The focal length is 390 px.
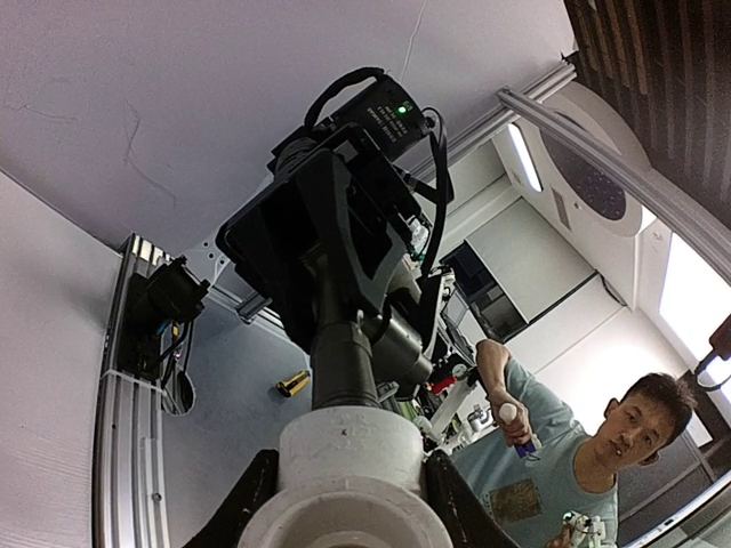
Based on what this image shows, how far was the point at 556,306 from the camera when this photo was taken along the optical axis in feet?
14.710

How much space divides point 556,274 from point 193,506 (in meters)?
5.128

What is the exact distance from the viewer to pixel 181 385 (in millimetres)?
558

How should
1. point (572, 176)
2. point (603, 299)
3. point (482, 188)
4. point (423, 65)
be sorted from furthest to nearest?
point (482, 188), point (603, 299), point (572, 176), point (423, 65)

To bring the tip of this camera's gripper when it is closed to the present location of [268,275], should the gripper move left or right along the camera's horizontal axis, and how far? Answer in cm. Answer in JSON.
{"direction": "left", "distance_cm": 3.5}

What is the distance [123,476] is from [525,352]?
188.76 inches

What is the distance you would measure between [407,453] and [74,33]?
0.652 meters

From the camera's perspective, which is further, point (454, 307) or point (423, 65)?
point (454, 307)

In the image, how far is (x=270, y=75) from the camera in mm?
545

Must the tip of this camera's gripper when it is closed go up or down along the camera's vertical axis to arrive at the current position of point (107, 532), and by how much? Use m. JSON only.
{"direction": "down", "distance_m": 0.240}

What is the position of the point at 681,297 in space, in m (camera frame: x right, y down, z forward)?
(2.953, 0.270, 2.667)

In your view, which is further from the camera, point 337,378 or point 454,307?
point 454,307

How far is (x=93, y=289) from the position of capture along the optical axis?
52.2cm

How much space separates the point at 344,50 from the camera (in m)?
0.549

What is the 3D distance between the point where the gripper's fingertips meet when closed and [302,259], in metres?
0.092

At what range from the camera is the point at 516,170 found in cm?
479.3

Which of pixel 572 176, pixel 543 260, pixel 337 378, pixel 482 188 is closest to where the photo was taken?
pixel 337 378

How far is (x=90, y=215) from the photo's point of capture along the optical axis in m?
0.587

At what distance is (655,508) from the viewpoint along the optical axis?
8.791 ft

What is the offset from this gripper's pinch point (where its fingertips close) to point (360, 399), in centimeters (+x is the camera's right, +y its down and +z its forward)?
(0.1, -1.7, 0.6)

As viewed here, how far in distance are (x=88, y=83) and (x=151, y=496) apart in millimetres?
588

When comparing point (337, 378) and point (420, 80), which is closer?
point (337, 378)

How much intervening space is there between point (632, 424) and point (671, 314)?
11.558 ft

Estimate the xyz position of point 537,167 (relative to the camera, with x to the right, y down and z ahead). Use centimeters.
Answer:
(210.3, -116.2, 407.5)

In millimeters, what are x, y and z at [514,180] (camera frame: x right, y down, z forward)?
(2287, -1249, 5201)

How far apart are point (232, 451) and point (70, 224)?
1.557 ft

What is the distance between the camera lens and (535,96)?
0.664m
